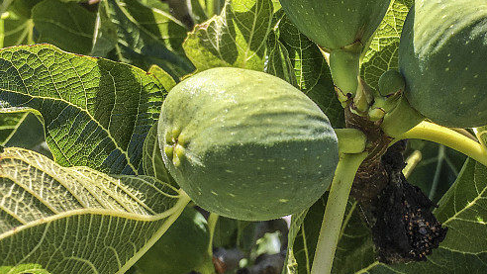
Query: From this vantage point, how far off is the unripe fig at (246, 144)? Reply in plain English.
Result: The unripe fig at (246, 144) sits about 24.0cm away.
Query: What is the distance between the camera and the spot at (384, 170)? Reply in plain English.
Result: The camera is 30.7cm from the spot at (384, 170).
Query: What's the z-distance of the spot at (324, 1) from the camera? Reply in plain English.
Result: Maybe 26.3cm.
